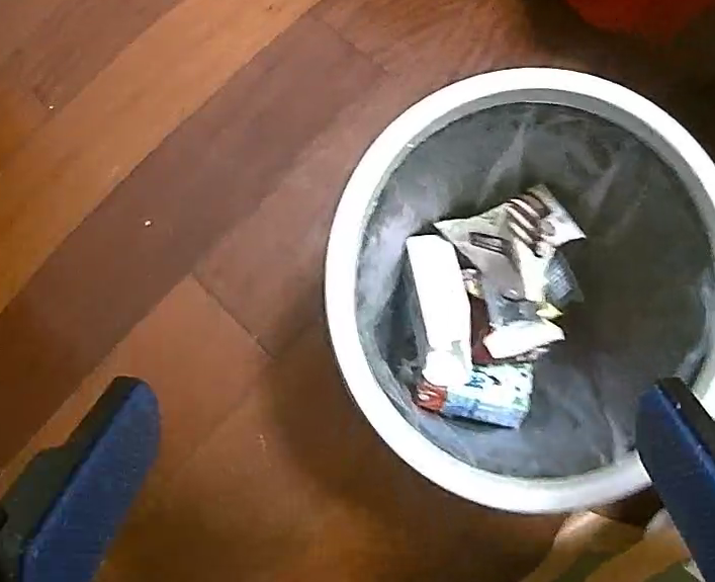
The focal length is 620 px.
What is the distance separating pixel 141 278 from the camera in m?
0.59

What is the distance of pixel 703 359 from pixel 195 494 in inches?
17.94

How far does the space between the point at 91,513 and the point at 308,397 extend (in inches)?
19.37

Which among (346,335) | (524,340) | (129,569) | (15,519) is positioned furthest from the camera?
(129,569)

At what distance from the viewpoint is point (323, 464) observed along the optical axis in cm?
57.0

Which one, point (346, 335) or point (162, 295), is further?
point (162, 295)

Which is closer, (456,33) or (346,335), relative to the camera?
(346,335)

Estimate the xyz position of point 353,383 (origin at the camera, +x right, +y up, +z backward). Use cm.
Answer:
(-0.2, -4.6, -31.0)

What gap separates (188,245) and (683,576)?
0.51m

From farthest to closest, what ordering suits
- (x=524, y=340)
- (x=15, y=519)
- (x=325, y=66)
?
(x=325, y=66) > (x=524, y=340) > (x=15, y=519)

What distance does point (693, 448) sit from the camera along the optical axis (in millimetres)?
89

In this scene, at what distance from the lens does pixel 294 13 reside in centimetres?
63.4

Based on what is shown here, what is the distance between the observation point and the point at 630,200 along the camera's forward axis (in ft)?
1.27

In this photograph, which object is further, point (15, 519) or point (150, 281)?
point (150, 281)

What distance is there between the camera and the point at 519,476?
1.075 feet

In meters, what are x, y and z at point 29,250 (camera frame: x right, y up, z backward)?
(-0.348, 0.033, -0.595)

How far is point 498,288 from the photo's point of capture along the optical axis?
18.35 inches

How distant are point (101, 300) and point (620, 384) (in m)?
0.48

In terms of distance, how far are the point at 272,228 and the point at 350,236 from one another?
293mm

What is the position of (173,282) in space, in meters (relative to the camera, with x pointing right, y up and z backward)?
(-0.180, 0.005, -0.592)

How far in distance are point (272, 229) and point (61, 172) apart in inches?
9.65

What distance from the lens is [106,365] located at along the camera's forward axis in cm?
57.9

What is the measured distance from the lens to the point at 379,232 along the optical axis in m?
0.39
